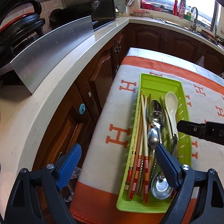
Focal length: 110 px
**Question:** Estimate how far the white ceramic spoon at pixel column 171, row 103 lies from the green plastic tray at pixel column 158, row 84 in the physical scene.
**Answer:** 6.6 centimetres

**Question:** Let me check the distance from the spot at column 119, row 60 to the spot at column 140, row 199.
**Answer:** 72.2 centimetres

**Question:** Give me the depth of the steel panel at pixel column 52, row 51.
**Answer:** 19.4 centimetres

